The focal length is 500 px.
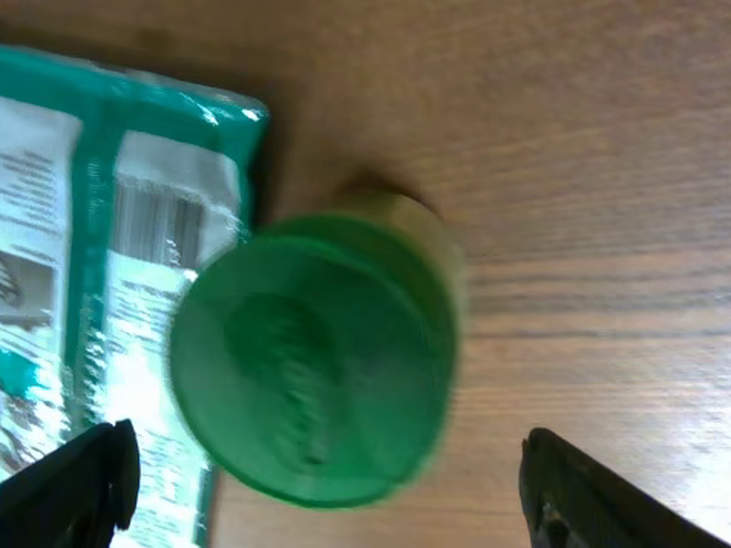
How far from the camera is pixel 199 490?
0.727ft

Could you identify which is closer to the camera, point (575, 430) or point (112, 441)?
point (112, 441)

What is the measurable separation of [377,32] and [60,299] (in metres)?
0.163

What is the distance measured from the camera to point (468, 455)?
0.649 ft

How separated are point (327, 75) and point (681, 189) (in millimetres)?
117

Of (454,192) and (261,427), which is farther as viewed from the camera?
(454,192)

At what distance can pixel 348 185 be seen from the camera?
0.179 metres

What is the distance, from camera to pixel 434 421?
0.342 feet

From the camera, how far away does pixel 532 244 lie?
171 millimetres

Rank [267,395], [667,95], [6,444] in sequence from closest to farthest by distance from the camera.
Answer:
[267,395] → [667,95] → [6,444]

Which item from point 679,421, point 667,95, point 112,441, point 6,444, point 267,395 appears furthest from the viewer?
point 6,444

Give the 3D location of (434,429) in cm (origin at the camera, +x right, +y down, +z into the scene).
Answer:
(1.4, 3.2, 10.5)

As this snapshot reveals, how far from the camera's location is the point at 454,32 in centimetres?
15.9

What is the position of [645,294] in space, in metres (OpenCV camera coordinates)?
(0.090, 0.007, 0.169)

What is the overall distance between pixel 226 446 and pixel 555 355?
0.118 meters

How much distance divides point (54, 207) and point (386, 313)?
15.9cm

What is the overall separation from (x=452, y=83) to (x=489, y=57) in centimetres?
1.3

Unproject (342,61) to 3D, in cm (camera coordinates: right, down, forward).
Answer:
(-0.8, -7.2, 16.8)

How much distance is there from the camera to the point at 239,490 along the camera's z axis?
0.228 meters

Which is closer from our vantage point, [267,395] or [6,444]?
[267,395]

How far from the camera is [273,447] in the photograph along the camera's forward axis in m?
0.113

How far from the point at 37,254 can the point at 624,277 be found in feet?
0.724

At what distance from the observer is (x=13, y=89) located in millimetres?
181
